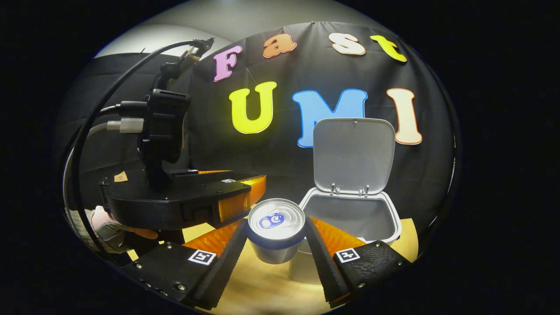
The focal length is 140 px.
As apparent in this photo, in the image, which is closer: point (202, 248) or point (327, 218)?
point (202, 248)

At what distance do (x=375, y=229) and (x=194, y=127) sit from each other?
1081 millimetres

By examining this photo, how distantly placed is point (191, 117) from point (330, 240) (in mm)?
1035

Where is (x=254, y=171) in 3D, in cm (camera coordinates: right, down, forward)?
(-12.7, 6.2, 74.0)

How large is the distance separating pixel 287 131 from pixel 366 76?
504 millimetres

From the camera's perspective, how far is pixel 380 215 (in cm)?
25.4

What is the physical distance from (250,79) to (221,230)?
2.536 ft

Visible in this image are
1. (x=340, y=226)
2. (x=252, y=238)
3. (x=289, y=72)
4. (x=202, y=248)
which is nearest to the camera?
(x=202, y=248)

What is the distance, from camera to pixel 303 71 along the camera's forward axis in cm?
53.4

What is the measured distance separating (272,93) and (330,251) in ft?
2.294

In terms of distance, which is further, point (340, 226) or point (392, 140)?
point (340, 226)

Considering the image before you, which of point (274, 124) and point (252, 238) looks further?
point (274, 124)

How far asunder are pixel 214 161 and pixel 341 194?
75.5 centimetres

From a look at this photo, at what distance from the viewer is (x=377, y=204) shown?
27.4cm

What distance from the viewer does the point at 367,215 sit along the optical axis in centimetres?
30.0

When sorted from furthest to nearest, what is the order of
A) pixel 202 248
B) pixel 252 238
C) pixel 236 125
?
pixel 236 125
pixel 252 238
pixel 202 248

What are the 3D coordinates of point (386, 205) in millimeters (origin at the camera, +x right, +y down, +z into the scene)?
(245, 114, 230)

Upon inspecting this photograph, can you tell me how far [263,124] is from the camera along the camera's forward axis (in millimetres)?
652

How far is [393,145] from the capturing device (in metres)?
0.237

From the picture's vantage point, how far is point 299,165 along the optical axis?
25.58 inches

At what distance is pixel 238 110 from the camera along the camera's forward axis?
67.1 centimetres

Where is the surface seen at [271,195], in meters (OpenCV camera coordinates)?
(-0.036, 0.212, 0.739)

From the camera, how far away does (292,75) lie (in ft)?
1.822
